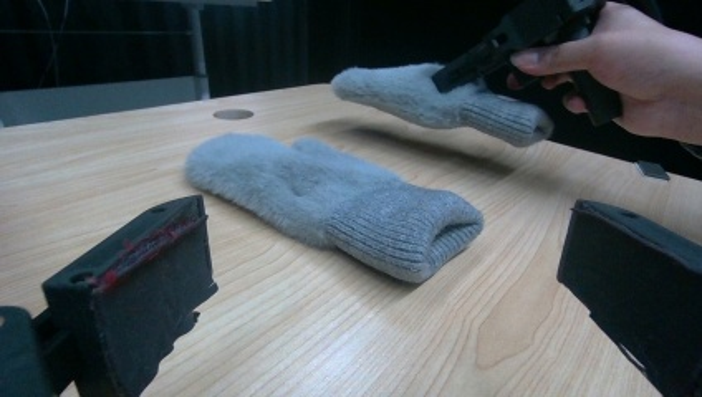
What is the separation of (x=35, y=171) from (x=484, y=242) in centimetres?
35.0

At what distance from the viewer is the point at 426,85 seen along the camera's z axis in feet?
1.135

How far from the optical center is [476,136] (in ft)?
1.470

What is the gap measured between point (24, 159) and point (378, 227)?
0.317 metres

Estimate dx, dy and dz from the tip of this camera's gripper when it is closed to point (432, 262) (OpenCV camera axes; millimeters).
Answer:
(36, 28, 86)

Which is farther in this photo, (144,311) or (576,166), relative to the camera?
(576,166)

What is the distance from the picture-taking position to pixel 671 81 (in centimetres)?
23.4

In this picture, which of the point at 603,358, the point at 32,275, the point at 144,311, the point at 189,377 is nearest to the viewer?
the point at 144,311

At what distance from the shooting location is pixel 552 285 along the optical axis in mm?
203

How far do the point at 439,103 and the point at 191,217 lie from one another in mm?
299

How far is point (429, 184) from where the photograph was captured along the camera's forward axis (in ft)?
1.030

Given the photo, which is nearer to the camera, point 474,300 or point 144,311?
point 144,311

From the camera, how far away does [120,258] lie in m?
0.060

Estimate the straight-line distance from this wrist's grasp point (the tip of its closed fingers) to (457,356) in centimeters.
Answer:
8.5

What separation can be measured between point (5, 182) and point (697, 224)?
0.529 metres

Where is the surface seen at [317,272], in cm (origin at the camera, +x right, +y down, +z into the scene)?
(-1.9, 4.1, 20.1)

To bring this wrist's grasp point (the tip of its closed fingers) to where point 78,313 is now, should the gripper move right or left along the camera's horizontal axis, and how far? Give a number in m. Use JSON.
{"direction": "left", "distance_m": 0.051}

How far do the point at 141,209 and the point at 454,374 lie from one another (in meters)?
0.221

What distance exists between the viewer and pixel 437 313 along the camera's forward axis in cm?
18.0

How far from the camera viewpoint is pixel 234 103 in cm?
50.9

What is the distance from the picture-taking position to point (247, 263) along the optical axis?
20.4 cm

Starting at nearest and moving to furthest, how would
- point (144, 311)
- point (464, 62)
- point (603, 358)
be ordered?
point (144, 311)
point (603, 358)
point (464, 62)

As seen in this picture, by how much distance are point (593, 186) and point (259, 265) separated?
0.312 meters

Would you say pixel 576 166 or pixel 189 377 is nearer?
pixel 189 377

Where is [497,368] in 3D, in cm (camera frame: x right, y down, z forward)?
(6.3, 7.3, 15.3)

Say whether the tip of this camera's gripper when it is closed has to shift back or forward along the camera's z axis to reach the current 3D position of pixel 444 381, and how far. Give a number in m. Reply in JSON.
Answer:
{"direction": "forward", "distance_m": 0.033}

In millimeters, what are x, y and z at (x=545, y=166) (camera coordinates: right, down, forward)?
(203, -34, 374)
